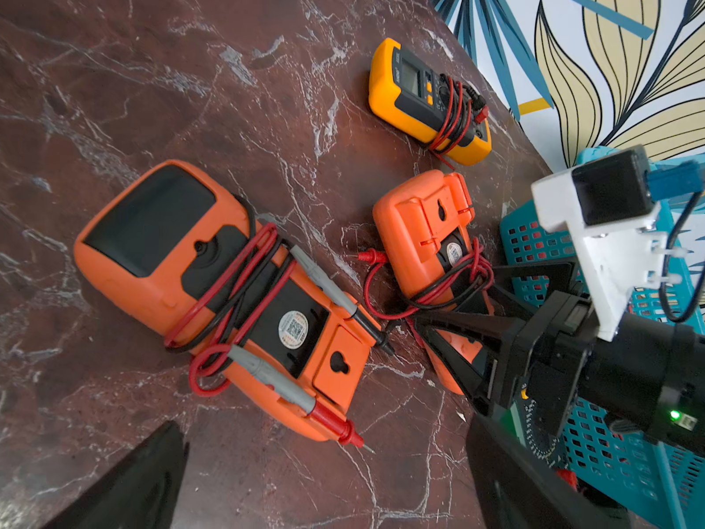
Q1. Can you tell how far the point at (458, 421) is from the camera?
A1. 29.3 centimeters

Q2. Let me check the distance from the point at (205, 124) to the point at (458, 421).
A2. 32.3 centimeters

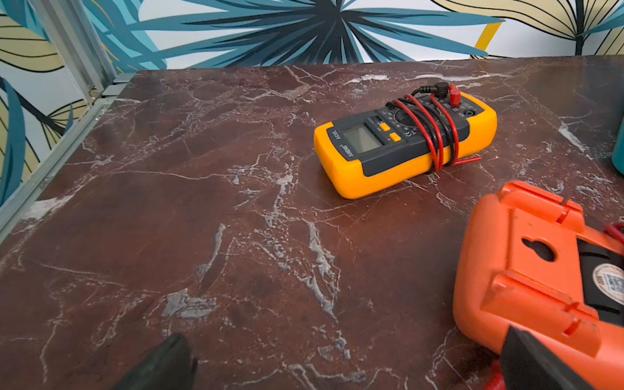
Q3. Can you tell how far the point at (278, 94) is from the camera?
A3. 36.0 centimeters

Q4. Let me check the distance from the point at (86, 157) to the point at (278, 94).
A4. 18.4 centimeters

